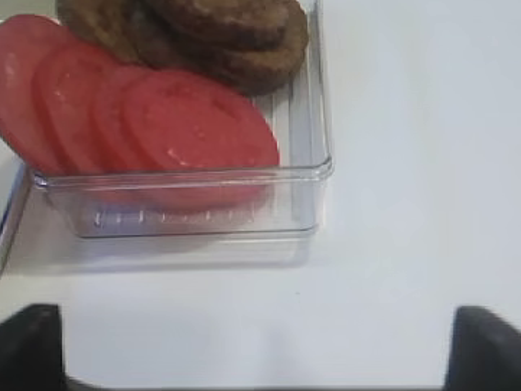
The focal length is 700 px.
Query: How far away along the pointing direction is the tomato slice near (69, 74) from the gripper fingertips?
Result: ~22.3 centimeters.
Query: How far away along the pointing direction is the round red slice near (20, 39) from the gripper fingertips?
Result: ~22.0 centimeters.
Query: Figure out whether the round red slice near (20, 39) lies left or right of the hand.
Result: Left.
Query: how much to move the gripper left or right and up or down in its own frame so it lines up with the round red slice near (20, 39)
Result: Left 10.5 centimeters, then up 2.3 centimeters.
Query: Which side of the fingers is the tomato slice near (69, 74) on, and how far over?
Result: Left 8.5 centimeters.
